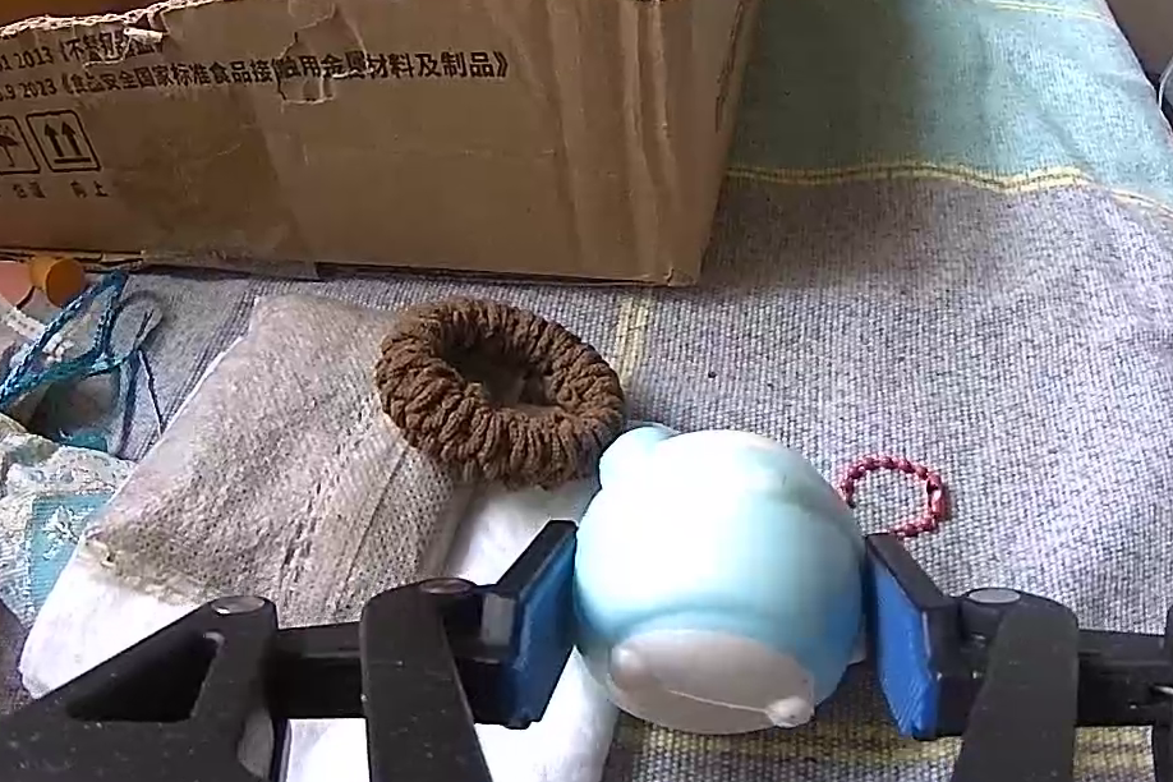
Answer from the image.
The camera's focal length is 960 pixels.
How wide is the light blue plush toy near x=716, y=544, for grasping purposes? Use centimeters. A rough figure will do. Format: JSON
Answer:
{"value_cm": 4}
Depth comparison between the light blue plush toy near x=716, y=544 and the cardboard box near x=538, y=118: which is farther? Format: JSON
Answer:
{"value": "cardboard box"}
